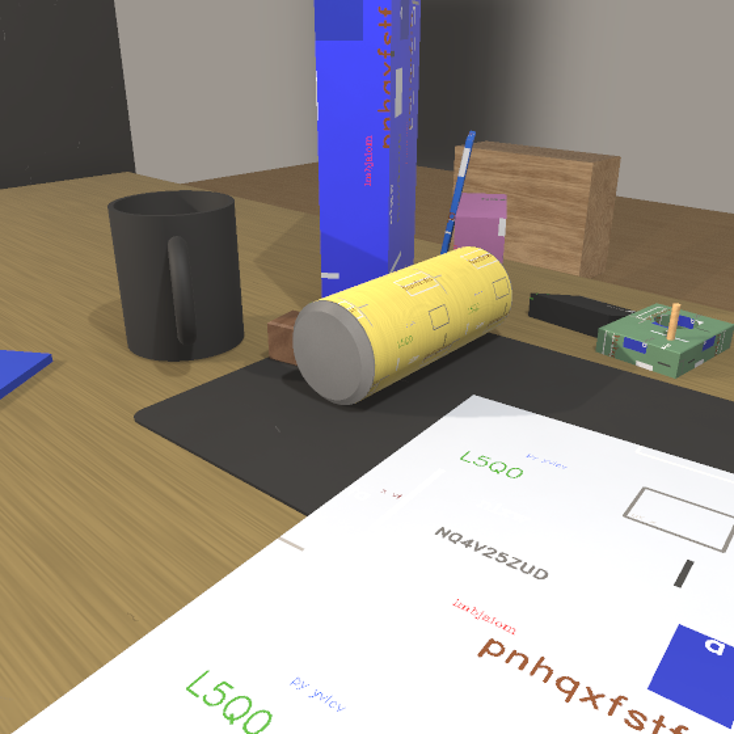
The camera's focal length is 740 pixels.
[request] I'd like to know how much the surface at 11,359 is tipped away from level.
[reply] Around 0 degrees
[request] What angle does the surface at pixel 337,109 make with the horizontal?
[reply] Around 90 degrees
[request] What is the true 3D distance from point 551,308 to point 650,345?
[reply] Around 80 mm
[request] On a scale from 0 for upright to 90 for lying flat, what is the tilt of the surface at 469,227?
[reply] Around 0 degrees
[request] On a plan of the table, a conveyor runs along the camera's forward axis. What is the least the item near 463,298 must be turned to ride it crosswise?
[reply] Around 50 degrees
